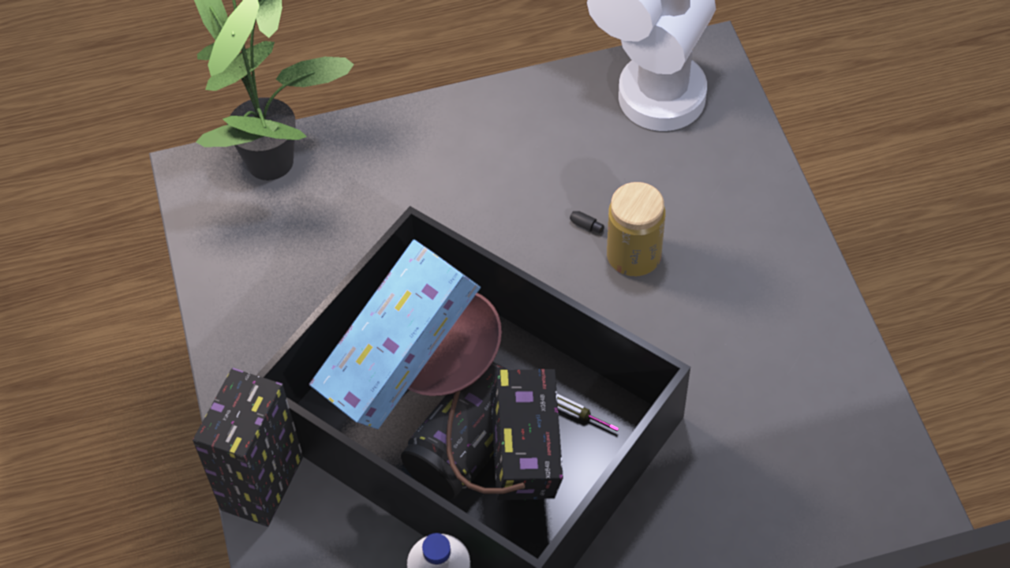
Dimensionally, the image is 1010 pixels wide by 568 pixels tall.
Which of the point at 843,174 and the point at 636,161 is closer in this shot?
the point at 636,161

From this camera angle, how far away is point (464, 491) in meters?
1.88

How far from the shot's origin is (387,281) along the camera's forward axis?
1808 mm

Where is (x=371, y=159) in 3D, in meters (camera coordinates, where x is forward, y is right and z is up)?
(2.156, -0.178, 0.166)

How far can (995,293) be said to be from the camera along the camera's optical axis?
2764 mm

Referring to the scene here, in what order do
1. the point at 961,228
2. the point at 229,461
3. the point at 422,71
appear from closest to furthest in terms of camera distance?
the point at 229,461 < the point at 961,228 < the point at 422,71

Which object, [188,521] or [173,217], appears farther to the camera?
[188,521]

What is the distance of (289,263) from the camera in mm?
2066

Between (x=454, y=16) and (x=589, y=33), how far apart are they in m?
0.27

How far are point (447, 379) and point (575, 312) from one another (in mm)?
168

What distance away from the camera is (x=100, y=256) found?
2854mm

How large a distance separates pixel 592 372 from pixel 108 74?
1.51m

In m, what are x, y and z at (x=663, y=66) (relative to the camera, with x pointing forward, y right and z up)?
(2.068, 0.204, 0.278)

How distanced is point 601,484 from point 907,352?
3.661ft

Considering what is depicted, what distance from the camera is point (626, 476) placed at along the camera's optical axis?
1.82 m

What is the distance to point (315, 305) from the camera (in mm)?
2030

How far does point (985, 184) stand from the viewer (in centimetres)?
289.2
